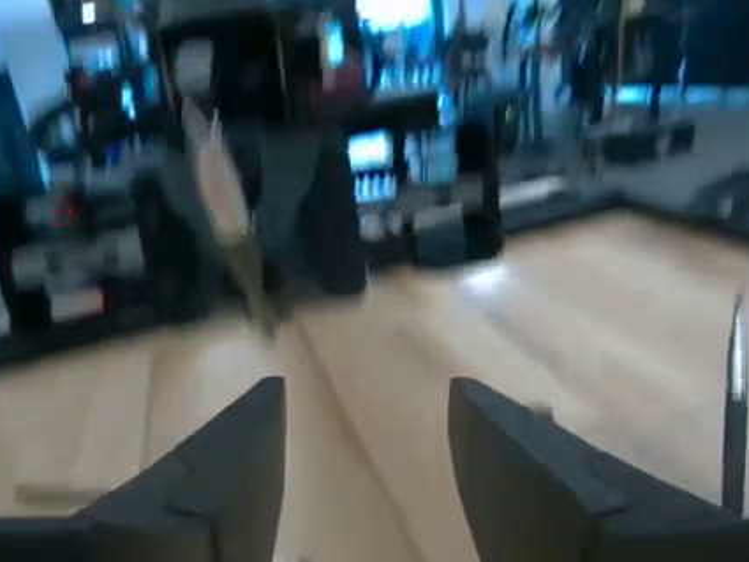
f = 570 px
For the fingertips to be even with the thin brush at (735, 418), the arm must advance 2.7 inches.
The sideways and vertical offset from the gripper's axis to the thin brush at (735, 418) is 5.1 inches right and 1.8 inches down.
